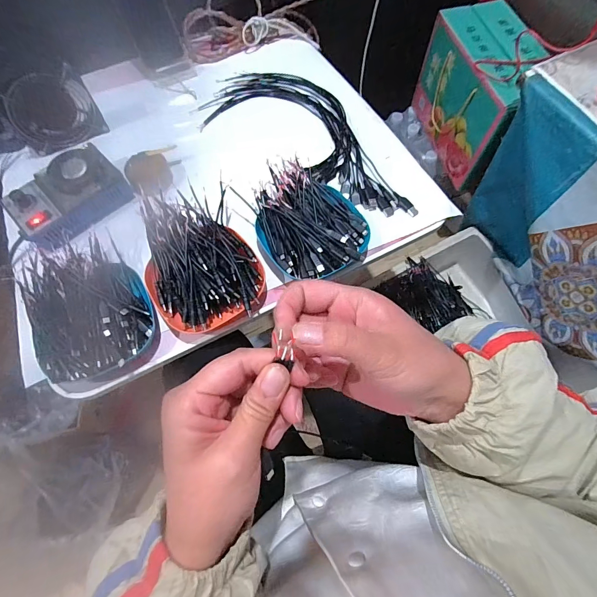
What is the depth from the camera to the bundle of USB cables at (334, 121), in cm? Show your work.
Edge pixels: (205, 103), (417, 211)
Physical size parallel to the image plane: about 39.1 cm
Size in the image = sqrt((417 - 205)^2 + (211 - 103)^2) = 238 px
Focal length: about 350 px
Depth = focal length * physical size / size in the image = 350 * 39.1 / 238 = 57.5 cm
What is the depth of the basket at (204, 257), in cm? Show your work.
Edge pixels: (192, 188), (192, 333)
Physical size parallel to the image plane: about 18.7 cm
Size in the image = 333 - 188 = 145 px
Depth = focal length * physical size / size in the image = 350 * 18.7 / 145 = 45.1 cm
